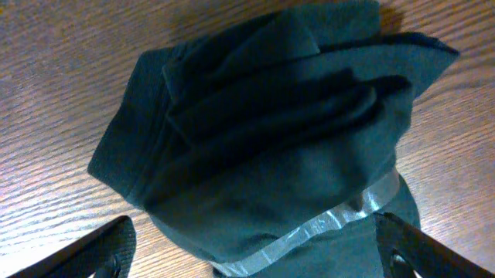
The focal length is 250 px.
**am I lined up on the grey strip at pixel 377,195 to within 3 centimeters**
No.

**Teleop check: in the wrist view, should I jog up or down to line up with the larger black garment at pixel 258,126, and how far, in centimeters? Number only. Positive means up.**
+3.8

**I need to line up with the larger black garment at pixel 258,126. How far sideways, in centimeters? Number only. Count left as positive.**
-0.5

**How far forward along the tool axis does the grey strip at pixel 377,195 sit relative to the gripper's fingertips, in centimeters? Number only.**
1.5

